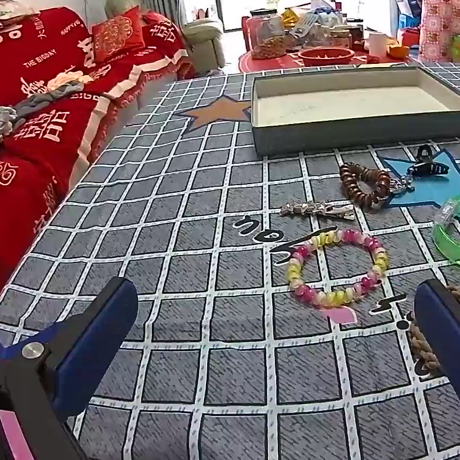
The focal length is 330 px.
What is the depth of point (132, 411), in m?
0.139
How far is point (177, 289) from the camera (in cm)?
21.9
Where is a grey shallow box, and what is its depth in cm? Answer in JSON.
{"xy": [307, 111], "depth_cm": 45.2}
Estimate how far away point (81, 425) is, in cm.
12.7
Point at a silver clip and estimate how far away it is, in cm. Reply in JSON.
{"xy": [292, 208], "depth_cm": 27.6}
